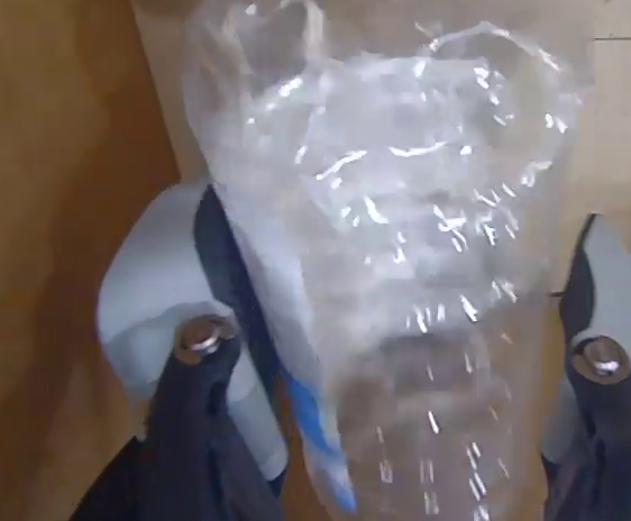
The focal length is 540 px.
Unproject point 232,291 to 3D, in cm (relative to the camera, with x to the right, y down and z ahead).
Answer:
(-1.6, 0.6, 10.9)

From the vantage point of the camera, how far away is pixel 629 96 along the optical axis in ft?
0.696

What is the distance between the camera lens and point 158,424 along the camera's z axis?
0.087 meters

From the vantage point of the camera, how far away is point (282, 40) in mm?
78

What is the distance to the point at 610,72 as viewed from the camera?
0.206 metres

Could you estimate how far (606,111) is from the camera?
218 mm

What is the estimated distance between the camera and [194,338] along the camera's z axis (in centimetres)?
9.7

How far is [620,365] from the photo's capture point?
0.085 m

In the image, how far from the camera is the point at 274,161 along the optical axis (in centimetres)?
8.3

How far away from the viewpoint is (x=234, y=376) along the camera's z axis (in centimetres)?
9.4
